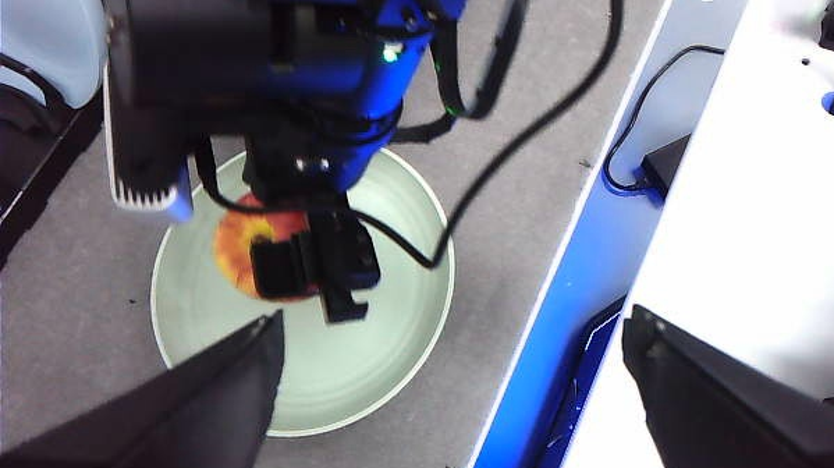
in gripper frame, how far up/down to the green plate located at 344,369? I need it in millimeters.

Down: 175 mm.

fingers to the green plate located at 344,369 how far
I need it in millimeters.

Around 298 mm.

